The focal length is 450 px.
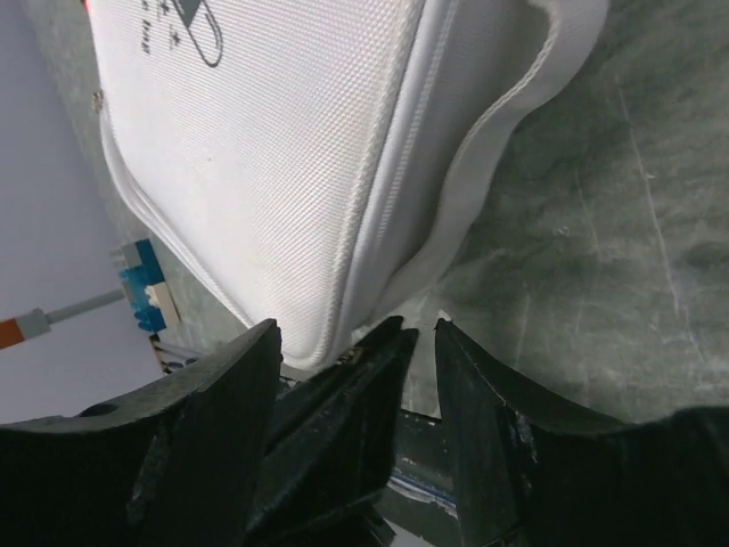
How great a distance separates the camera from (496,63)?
127 mm

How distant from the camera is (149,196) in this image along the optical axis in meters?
0.252

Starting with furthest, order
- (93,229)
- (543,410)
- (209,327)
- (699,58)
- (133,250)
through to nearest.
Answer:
(93,229) > (133,250) > (209,327) > (699,58) > (543,410)

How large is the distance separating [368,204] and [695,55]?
0.356 ft

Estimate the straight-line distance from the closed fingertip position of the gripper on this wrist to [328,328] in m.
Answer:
0.020

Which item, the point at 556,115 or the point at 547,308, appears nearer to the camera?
the point at 556,115

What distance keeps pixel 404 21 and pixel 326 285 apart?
0.084 m

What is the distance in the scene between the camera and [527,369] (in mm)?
223

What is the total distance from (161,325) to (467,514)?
63.2 cm

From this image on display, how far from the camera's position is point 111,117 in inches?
9.99

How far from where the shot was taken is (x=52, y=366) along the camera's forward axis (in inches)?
28.22

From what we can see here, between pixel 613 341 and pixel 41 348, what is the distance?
82.5 centimetres

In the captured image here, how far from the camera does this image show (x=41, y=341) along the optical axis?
709 millimetres

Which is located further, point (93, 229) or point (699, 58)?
point (93, 229)

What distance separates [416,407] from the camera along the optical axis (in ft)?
0.993

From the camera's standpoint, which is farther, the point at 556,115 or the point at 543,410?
the point at 556,115

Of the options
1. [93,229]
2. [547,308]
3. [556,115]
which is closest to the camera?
[556,115]

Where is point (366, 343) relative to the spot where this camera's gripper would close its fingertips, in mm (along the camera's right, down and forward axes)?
(2, 15, 55)

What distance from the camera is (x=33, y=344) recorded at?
702mm

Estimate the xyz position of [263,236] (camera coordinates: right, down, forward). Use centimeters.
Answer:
(-4.1, -1.3, 16.9)

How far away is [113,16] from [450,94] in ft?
0.576

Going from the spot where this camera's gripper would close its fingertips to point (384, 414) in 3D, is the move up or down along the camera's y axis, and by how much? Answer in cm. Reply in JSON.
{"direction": "down", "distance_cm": 4.9}

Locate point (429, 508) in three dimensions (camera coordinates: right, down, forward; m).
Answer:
(0.041, 0.175, 0.327)

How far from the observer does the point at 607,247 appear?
173mm

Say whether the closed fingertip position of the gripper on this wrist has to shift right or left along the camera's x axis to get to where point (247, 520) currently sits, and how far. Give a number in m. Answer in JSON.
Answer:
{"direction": "left", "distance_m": 0.026}

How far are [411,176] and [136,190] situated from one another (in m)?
0.207

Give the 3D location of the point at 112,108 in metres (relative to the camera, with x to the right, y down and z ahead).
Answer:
(-0.144, -0.090, 0.245)
